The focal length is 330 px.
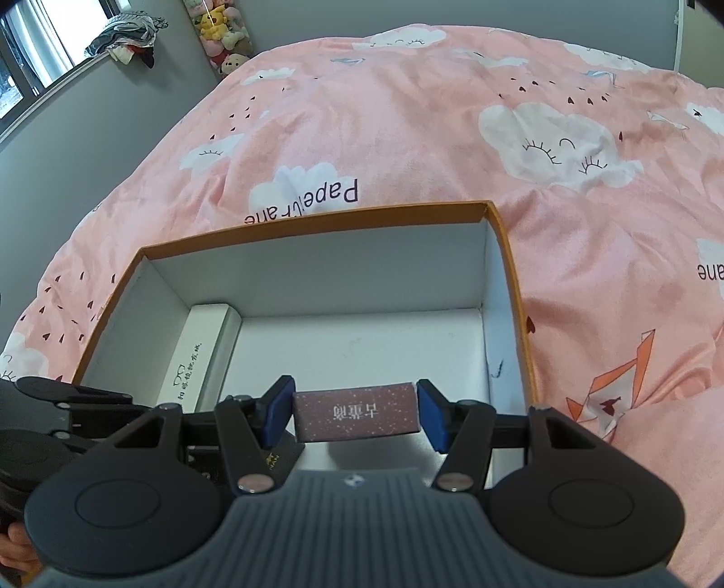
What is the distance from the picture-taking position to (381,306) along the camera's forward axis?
28.1 cm

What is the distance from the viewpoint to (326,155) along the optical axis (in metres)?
0.33

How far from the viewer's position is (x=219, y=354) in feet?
0.93

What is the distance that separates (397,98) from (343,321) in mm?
253

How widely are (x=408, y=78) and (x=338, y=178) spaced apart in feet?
0.59

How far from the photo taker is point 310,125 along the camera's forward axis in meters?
0.35

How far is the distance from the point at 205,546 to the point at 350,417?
0.09 m

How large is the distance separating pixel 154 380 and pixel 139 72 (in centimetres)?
166.1

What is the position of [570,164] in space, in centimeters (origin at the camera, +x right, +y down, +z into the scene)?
(25.3, -16.4, 31.7)

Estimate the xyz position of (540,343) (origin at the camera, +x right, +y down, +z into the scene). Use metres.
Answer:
(0.139, 0.029, 0.228)

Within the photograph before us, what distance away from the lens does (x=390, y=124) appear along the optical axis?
0.31 meters

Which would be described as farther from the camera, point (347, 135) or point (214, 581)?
point (347, 135)

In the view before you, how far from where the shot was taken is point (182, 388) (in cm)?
25.8

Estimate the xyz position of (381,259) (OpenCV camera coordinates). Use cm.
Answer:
(1.8, -3.1, 23.7)

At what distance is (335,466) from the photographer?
21.3 centimetres

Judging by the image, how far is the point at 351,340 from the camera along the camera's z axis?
11.11 inches

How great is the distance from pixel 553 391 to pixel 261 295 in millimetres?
243

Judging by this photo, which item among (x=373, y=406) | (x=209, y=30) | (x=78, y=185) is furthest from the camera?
(x=209, y=30)

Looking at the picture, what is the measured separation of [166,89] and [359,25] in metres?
1.03

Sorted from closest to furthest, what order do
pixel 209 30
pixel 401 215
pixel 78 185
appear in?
pixel 401 215, pixel 78 185, pixel 209 30

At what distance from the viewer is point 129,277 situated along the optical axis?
24.3 centimetres

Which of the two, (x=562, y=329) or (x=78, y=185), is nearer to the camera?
(x=562, y=329)

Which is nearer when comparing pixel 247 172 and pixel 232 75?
pixel 247 172
